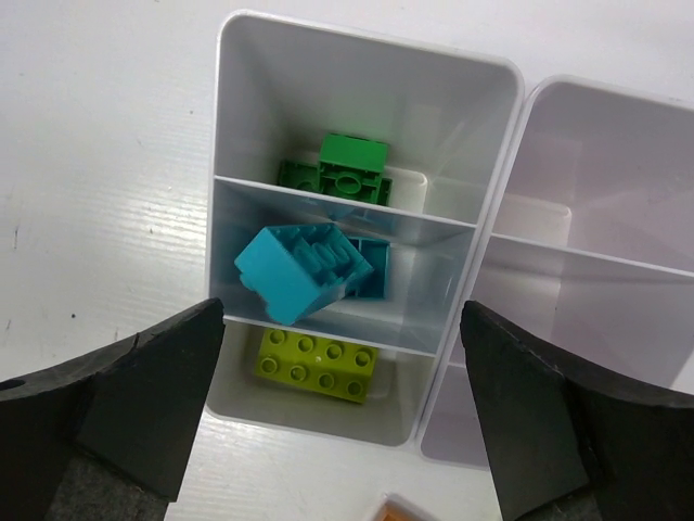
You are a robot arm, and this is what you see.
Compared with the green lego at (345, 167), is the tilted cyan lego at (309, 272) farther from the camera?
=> no
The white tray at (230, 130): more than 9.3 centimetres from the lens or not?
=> yes
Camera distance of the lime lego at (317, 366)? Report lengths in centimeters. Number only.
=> 23.5
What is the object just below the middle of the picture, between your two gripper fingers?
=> It is a lime toy building brick with round studs on top.
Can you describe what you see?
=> I see two pale divided trays side by side on a white surface, with green, cyan and lime toy bricks sorted into the left one's compartments and my two dark gripper fingers in front.
